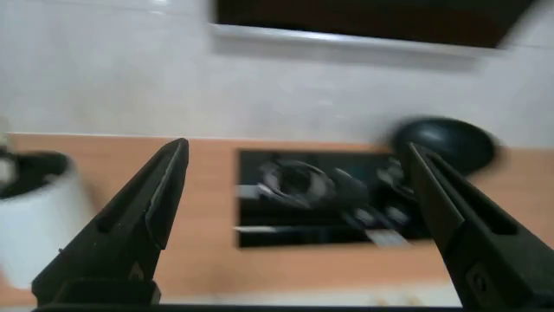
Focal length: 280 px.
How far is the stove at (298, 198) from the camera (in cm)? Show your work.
Physical size ≈ 44.4 cm
Edge pixels: (237, 198), (405, 198)
Apparent size = 405 - 237 = 168 px
Depth = focal length · physical size / apparent size = 280 · 44.4 / 168 = 74.0 cm
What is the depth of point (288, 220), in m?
0.640
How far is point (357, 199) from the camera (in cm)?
72.9
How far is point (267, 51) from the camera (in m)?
0.793
